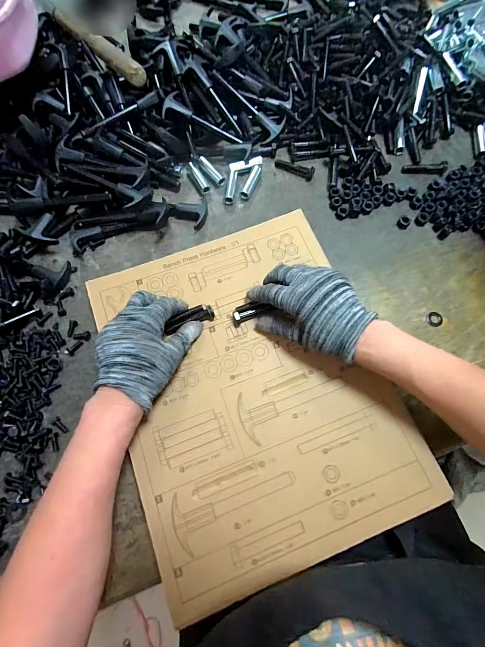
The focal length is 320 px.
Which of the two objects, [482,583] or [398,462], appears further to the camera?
[398,462]

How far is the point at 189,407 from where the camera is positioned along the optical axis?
366 mm

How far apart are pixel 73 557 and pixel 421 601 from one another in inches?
9.83

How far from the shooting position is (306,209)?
466 millimetres

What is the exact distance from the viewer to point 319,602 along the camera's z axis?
0.679 ft

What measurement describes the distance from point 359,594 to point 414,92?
638mm

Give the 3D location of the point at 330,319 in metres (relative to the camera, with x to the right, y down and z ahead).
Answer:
(0.089, -0.004, 0.328)

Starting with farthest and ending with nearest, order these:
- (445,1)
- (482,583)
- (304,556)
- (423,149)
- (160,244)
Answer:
(445,1)
(423,149)
(160,244)
(304,556)
(482,583)

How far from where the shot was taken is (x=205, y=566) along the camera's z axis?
31.3cm

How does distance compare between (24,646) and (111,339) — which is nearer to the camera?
(24,646)

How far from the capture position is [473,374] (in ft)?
0.965

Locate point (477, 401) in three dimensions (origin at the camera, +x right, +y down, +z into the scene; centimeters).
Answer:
(20.2, 6.7, 27.8)

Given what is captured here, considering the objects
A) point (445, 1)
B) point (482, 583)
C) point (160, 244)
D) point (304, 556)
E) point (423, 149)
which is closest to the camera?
point (482, 583)

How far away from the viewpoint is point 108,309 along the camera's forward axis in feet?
1.327

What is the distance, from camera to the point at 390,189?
0.465 meters

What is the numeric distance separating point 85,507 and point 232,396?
171mm

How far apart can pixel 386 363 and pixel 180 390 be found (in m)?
0.221

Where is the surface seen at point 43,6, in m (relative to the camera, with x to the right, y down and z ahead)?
(-0.362, -0.577, 0.589)

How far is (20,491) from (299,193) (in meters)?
0.506

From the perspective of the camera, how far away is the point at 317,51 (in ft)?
1.668

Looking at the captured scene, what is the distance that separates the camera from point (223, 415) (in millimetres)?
363

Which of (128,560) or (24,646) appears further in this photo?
(128,560)

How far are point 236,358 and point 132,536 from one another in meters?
0.217
